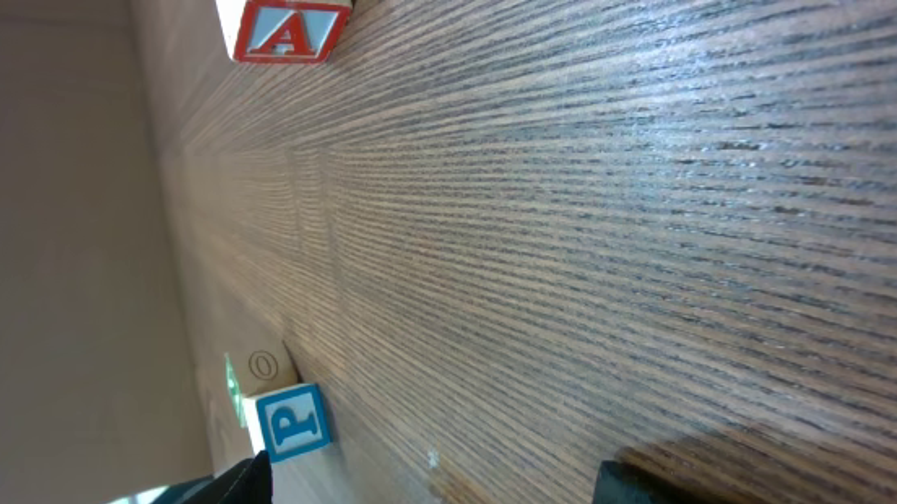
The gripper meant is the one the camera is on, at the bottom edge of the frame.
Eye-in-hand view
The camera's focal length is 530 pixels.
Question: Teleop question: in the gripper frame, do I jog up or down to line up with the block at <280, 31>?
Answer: up

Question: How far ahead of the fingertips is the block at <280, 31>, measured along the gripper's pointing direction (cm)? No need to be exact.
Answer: 9 centimeters

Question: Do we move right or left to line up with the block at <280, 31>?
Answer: left

